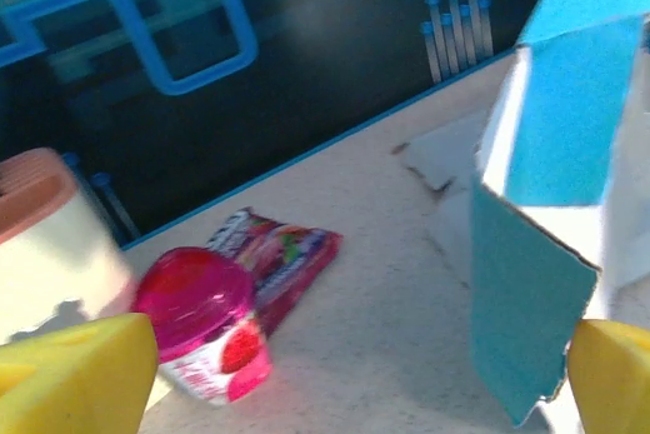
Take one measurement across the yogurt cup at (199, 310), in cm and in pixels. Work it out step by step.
True size ≈ 13.0 cm
Edges: (172, 251), (239, 398)
Apparent size = √((239 − 172)² + (398 − 251)²) = 162 px
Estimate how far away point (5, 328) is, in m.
0.313
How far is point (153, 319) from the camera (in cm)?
33.3
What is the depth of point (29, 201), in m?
0.337
